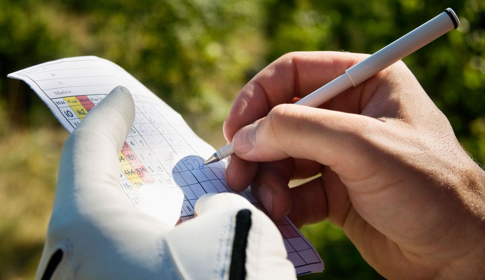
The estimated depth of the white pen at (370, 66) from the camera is 29.1 cm.
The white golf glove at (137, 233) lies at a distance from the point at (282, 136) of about 9.0 cm.
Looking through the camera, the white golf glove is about 21.9 cm away.
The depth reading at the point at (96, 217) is 21.9 cm.
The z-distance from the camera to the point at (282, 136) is 27.1 cm.
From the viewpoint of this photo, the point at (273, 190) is 30.9 cm away.
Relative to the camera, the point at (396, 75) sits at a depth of 29.9 cm.
